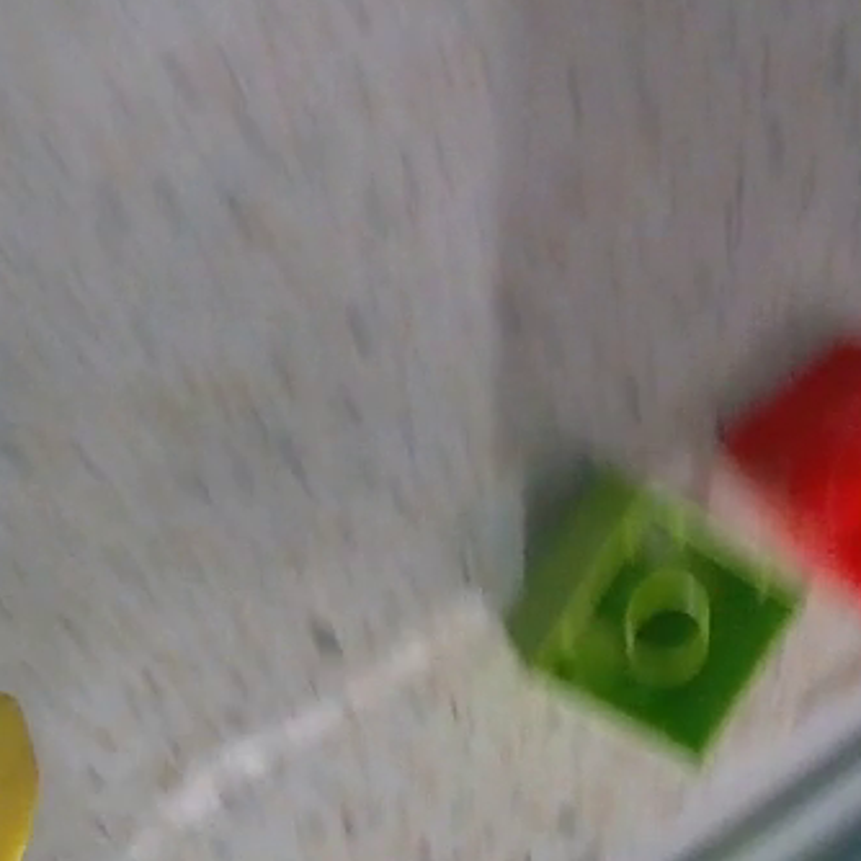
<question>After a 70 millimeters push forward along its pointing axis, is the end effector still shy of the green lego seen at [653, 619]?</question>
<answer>nope</answer>
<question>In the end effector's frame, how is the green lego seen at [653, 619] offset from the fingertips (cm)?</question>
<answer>Using the gripper's own axes, the move from the fingertips to the green lego seen at [653, 619] is 2.5 centimeters to the right, 2.5 centimeters down and 4.7 centimeters forward.</answer>
